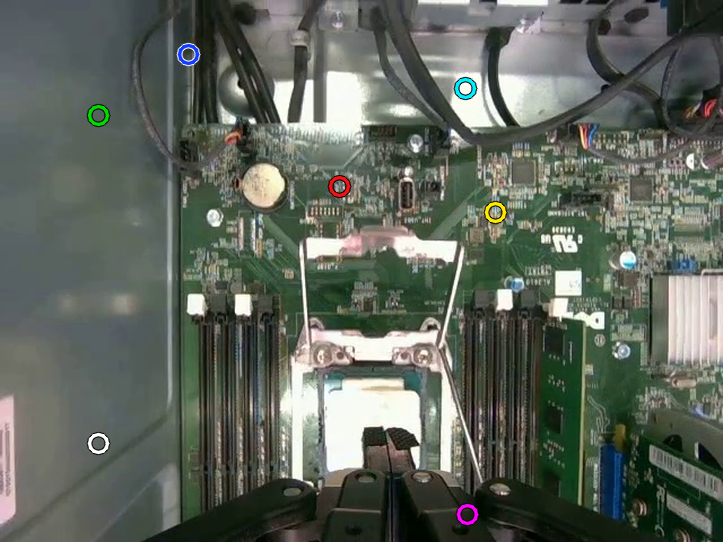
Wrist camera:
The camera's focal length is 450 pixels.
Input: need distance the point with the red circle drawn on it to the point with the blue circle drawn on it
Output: 10.2 cm
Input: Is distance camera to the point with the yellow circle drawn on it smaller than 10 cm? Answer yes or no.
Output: no
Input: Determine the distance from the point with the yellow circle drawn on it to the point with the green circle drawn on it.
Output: 16.7 cm
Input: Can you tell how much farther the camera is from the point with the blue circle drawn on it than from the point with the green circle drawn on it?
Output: 7.4 cm
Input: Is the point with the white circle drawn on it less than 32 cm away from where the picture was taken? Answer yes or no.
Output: yes
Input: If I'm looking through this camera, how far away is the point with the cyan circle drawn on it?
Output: 22.6 cm
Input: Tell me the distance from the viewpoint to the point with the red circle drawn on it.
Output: 21.2 cm
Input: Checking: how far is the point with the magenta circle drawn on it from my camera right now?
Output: 9.3 cm
